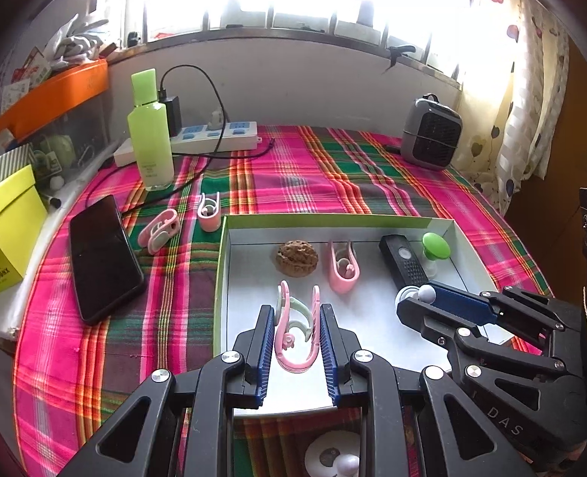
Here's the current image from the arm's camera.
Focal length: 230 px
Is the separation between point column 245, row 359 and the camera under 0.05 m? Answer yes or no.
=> no
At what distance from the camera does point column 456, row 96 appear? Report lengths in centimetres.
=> 49 cm
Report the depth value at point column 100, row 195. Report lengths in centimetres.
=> 25 cm
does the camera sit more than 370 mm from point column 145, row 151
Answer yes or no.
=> no
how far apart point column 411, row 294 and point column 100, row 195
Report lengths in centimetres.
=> 39 cm
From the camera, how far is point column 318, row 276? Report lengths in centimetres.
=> 19 cm
